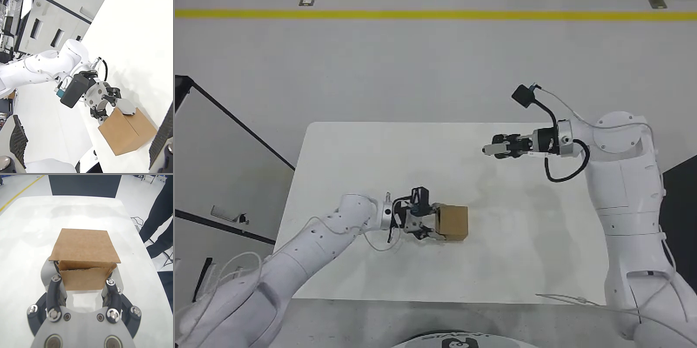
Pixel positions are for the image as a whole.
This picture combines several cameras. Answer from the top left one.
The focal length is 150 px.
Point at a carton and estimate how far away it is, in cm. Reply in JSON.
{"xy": [127, 134], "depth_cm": 31.9}
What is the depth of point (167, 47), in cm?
37.7
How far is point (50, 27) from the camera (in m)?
0.859
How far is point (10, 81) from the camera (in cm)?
46.2
